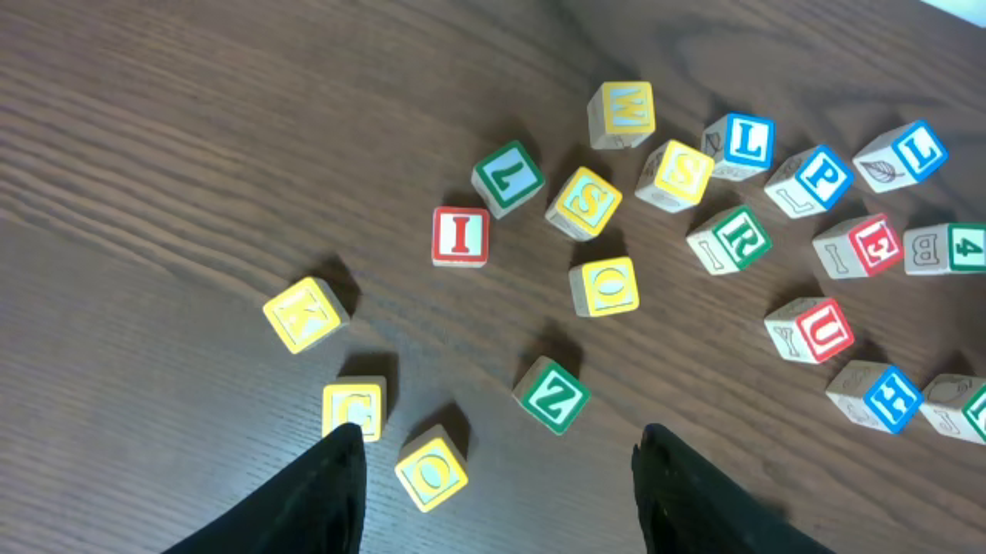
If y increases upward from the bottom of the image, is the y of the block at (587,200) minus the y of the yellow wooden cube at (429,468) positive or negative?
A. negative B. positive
B.
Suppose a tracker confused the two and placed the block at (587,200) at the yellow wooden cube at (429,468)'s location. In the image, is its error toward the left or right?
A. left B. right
A.
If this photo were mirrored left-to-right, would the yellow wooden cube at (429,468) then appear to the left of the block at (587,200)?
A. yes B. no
B.
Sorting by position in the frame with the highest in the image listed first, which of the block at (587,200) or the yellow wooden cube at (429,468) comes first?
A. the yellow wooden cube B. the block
B.
